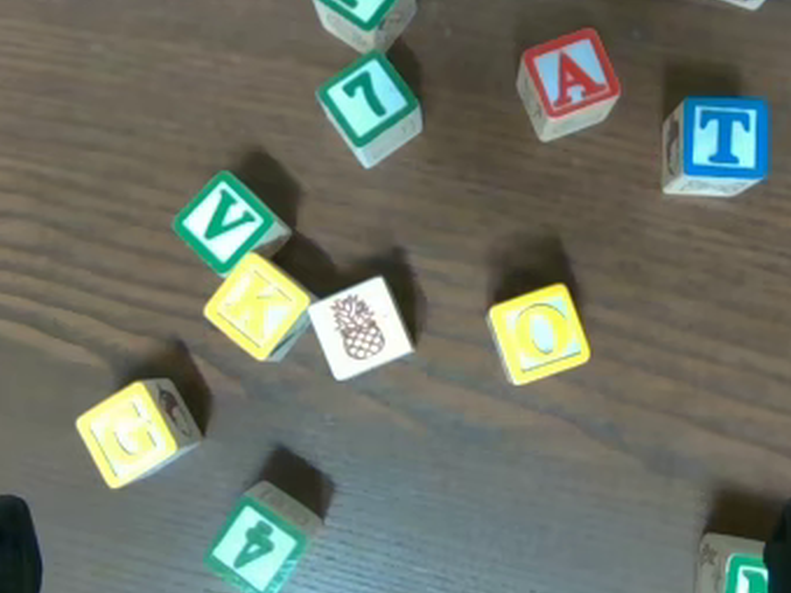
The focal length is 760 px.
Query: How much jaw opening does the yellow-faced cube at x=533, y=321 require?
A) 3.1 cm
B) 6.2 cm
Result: A) 3.1 cm
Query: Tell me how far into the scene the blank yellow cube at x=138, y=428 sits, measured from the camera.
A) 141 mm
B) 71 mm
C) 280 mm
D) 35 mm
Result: C) 280 mm
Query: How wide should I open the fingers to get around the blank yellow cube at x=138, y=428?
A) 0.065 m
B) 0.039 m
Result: B) 0.039 m
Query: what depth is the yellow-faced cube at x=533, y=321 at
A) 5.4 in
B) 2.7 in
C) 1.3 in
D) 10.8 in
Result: D) 10.8 in
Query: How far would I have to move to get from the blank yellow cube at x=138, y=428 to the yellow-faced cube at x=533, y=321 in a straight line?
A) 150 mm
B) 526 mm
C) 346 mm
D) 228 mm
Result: A) 150 mm
